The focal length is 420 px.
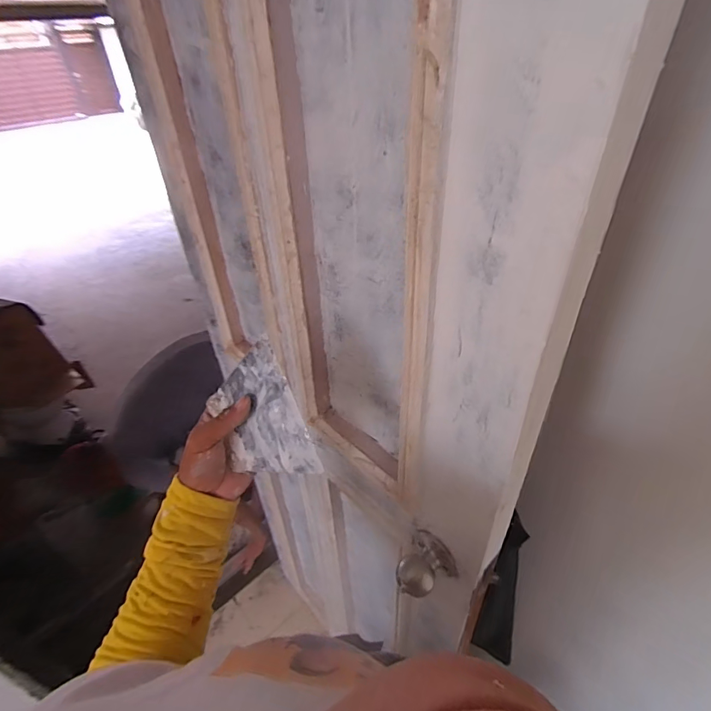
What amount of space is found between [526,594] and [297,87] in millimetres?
931

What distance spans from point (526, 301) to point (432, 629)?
645 mm

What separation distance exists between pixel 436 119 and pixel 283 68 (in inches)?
7.67

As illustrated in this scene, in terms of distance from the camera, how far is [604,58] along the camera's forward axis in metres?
0.201

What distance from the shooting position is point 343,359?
0.560 metres

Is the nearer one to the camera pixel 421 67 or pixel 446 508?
pixel 421 67

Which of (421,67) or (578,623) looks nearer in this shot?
(421,67)

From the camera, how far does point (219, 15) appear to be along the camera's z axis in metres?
0.395

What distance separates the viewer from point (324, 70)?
0.371 meters

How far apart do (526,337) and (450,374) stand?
96 mm

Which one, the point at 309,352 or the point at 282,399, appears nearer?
the point at 282,399

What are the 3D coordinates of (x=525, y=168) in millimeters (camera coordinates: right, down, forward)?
(102, -112, 253)

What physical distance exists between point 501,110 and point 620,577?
79.5cm

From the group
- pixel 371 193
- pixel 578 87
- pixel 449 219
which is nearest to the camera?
pixel 578 87

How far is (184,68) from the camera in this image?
1.824 ft

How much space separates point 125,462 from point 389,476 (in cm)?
126.9

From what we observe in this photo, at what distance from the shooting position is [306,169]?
44.0 cm

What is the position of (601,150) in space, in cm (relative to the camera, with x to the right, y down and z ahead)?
(12.8, -10.7, 22.0)

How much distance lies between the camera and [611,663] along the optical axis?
73.3 centimetres

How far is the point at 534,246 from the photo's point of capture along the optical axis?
0.884 feet

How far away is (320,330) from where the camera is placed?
0.571 meters

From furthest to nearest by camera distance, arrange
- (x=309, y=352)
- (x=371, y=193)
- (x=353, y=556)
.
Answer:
(x=353, y=556)
(x=309, y=352)
(x=371, y=193)

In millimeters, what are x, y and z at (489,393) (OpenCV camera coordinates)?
(113, 33, 359)
